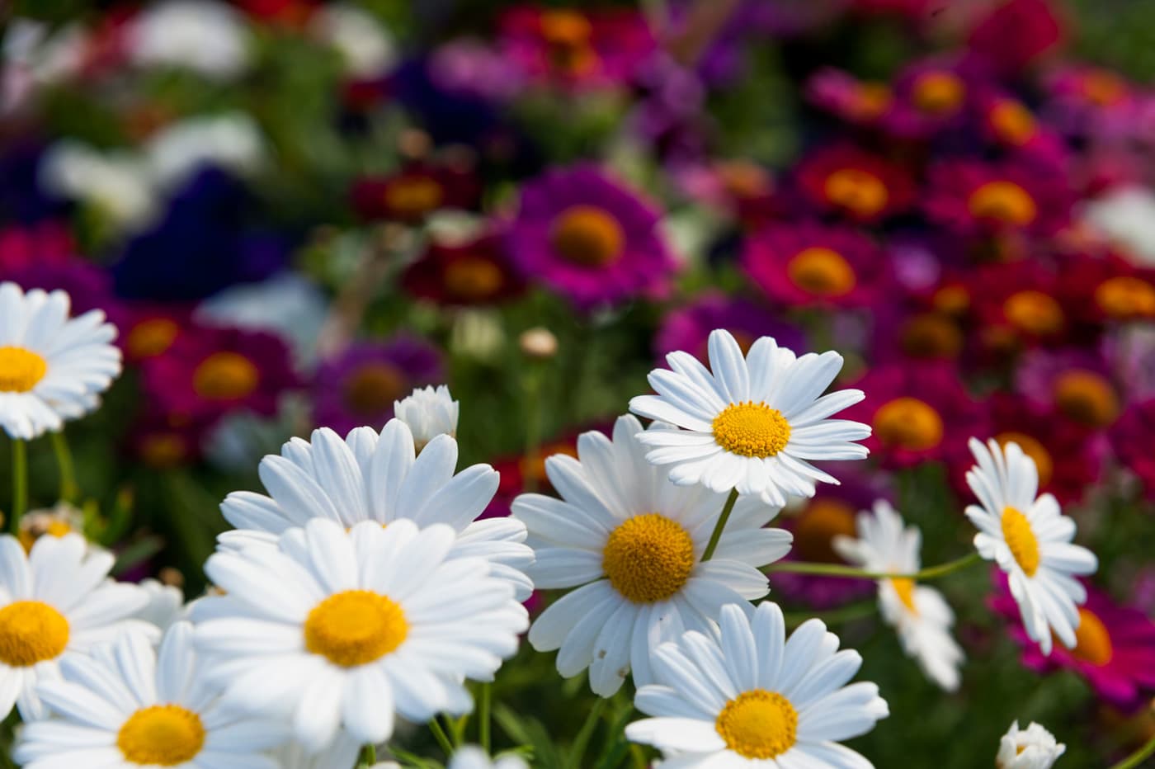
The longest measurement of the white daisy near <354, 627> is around 0.037 metres.
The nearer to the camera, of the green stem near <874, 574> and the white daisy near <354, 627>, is the white daisy.
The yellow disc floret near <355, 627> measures 0.012 metres across.
